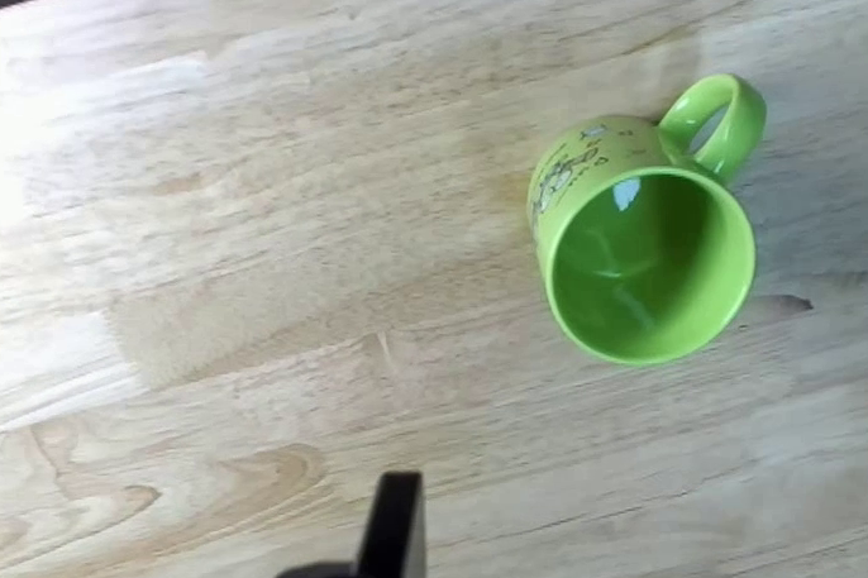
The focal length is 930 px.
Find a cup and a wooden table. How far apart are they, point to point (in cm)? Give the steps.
Cup: at (644, 239), depth ≈ 46.1 cm
Wooden table: at (285, 318), depth ≈ 47.5 cm
Gap across the image ≈ 18.6 cm
Depth gap = 47.5 − 46.1 = 1.4 cm
Distance = √(gap across the image² + depth gap²) = √(18.6² + 1.4²) = 18.7 cm
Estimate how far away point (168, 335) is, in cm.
47.5
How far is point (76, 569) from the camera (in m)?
0.54
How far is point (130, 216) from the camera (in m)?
0.44
